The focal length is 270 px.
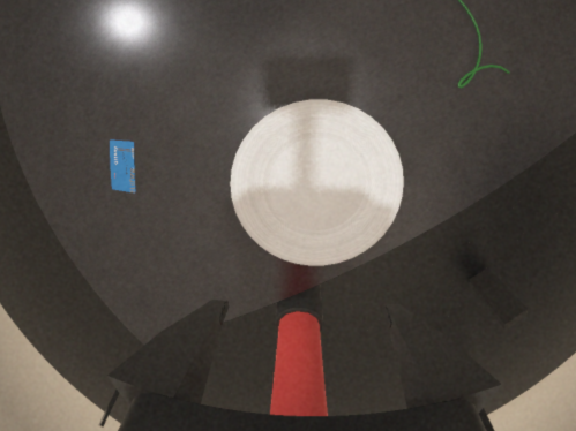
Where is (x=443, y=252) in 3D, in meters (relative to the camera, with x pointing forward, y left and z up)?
(1.357, -0.879, -0.230)

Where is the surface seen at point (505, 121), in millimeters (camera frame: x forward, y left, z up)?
(325, -357, 150)

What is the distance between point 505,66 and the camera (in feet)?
0.947

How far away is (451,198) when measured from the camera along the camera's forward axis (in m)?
0.383

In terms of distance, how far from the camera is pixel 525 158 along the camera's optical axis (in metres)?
0.345

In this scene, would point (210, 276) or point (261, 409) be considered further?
point (261, 409)

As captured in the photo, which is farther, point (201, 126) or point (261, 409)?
point (261, 409)

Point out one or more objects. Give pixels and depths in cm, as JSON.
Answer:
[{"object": "card", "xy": [122, 165], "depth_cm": 39.1}, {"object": "plate", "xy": [316, 182], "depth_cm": 38.2}]

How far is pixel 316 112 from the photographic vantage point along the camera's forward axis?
1.087 ft

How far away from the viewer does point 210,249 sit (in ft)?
1.443

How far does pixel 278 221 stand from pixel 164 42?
32.6 centimetres

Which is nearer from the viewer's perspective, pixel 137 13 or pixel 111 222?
pixel 137 13

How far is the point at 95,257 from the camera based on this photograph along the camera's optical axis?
472mm

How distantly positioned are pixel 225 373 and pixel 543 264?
102.51 inches

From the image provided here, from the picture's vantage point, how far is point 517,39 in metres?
0.265

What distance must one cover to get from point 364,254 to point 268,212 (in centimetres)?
16.9

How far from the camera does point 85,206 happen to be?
428 millimetres

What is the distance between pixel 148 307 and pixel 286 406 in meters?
0.379
